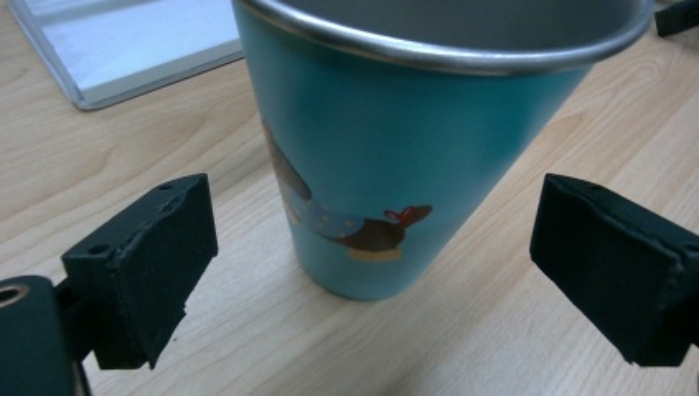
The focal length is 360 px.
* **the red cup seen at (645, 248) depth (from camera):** Red cup not found
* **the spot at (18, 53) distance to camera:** 22.2 cm
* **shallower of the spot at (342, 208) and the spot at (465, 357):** The spot at (342, 208)
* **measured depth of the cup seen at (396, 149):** 6.8 cm
